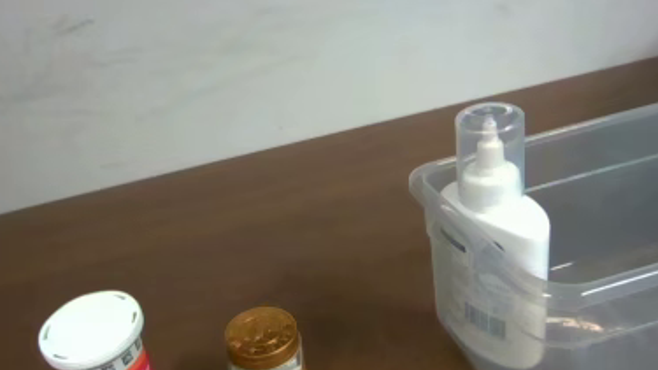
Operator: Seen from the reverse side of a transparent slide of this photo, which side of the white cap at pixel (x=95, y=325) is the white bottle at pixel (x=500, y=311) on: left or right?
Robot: Left
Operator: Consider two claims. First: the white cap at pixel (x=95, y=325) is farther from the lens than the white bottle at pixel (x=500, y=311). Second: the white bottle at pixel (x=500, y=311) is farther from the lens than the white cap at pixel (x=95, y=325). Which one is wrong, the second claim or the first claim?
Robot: The first claim
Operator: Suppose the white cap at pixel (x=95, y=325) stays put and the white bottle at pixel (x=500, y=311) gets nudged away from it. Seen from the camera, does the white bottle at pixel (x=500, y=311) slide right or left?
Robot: Right
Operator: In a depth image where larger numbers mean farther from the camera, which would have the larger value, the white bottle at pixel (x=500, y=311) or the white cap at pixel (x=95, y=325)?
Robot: The white bottle
